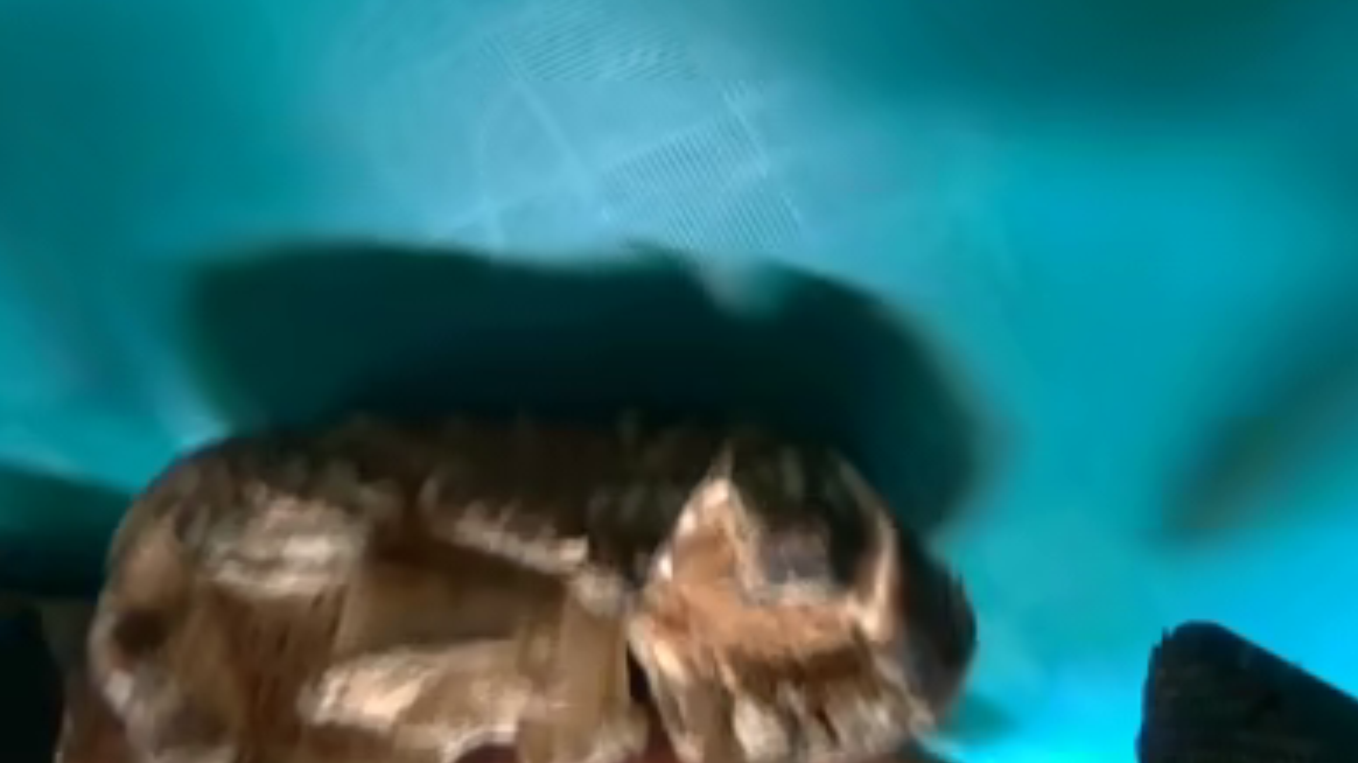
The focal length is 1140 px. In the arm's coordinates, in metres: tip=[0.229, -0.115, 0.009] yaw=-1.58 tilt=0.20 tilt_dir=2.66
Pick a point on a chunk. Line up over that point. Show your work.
Chunk: pixel (533, 631)
Where the gripper would land: (594, 668)
Gap right in the image: about -0.005 m
Gap up in the image: about 0.006 m
Image right, in the arm's axes = (cos(yaw), sin(yaw)) = (cos(-1.58), sin(-1.58)) = (-0.009, -1.000)
Image up, in the arm's axes = (-sin(yaw), cos(yaw)) = (1.000, -0.009)
Move = gap right * image right + gap up * image up = -0.005 * (-0.009, -1.000) + 0.006 * (1.000, -0.009) = (0.006, 0.005) m
Target = tip + move = (0.229, -0.115) + (0.006, 0.005) = (0.235, -0.110) m
Distance to move = sqrt(0.006^2 + 0.005^2) = 0.008 m
Already lined up (within 0.02 m)? 0.008 < 0.02, so yes
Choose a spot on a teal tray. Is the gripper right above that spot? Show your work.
Teal tray: pixel (883, 54)
Where the gripper would land: (594, 668)
Gap right in the image: about 0.019 m
Gap up in the image: about 0.049 m
Image right, in the arm's axes = (cos(yaw), sin(yaw)) = (cos(-1.58), sin(-1.58)) = (-0.009, -1.000)
Image up, in the arm's axes = (-sin(yaw), cos(yaw)) = (1.000, -0.009)
Move = gap right * image right + gap up * image up = 0.019 * (-0.009, -1.000) + 0.049 * (1.000, -0.009) = (0.049, -0.019) m
Target = tip + move = (0.229, -0.115) + (0.049, -0.019) = (0.278, -0.134) m
Distance to move = sqrt(0.049^2 + (-0.019)^2) = 0.053 m
Lined up (within 0.02 m)? 0.053 >= 0.02, so no
